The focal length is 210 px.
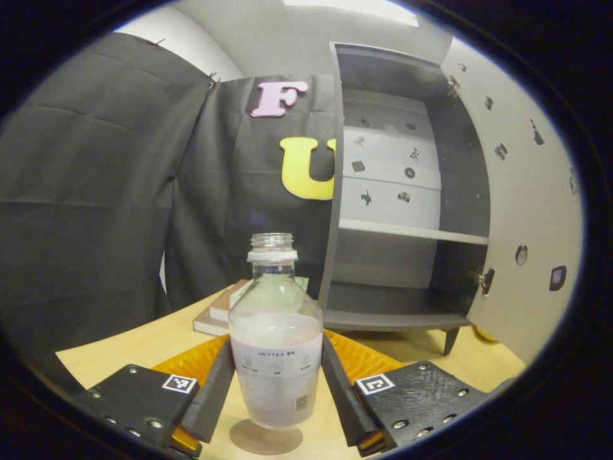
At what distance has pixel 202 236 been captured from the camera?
44.7 centimetres

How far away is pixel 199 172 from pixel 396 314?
0.521 m

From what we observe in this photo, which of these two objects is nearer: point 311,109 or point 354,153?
point 354,153

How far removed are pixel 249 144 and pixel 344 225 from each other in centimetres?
39.4

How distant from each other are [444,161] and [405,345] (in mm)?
338

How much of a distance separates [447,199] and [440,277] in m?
0.141

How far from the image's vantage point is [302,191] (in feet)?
1.394

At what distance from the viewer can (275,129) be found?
0.448 m

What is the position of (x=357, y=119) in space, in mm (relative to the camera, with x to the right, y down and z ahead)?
(100, -228, 316)

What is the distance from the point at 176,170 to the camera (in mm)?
440

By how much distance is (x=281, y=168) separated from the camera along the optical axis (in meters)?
0.434

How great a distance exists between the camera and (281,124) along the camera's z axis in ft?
1.472

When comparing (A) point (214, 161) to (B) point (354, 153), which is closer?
(B) point (354, 153)

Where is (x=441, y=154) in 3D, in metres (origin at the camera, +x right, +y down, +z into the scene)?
(0.249, -0.152, 0.285)

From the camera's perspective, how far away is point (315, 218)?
0.418 m

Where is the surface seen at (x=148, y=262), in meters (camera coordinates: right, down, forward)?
(-0.392, 0.092, 0.394)

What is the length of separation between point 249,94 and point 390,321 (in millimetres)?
679

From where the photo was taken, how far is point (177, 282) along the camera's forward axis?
455 millimetres

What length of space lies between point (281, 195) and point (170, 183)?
0.977ft

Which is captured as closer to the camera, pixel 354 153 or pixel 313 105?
pixel 354 153

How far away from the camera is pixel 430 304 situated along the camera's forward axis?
22.3 centimetres
